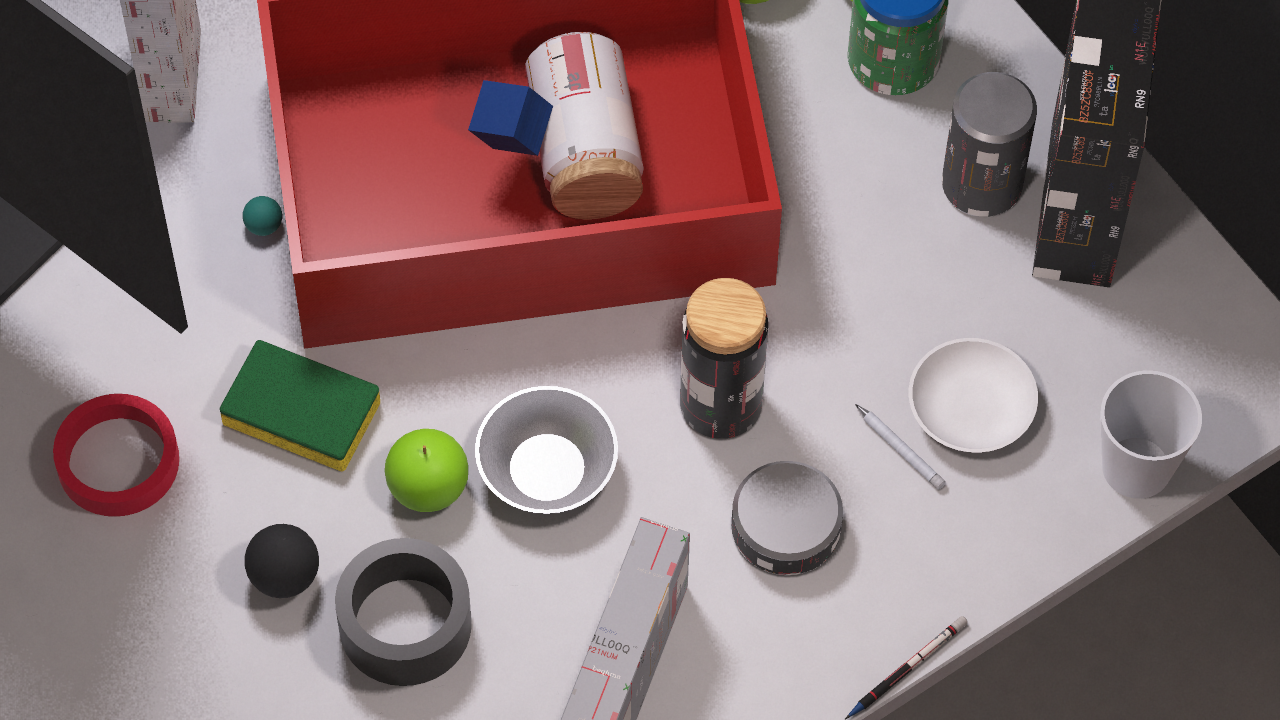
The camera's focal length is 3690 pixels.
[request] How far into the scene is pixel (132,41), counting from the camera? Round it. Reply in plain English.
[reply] The z-distance from the camera to pixel (132,41) is 2.9 m.
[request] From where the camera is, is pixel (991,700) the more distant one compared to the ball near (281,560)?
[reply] yes
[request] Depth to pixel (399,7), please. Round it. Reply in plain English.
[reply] From the viewpoint of this photo, pixel (399,7) is 3.0 m away.
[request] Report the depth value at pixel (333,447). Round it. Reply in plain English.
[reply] Pixel (333,447) is at a depth of 2.9 m.
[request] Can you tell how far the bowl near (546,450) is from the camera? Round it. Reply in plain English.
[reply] The estimated depth of the bowl near (546,450) from the camera is 2.9 m.
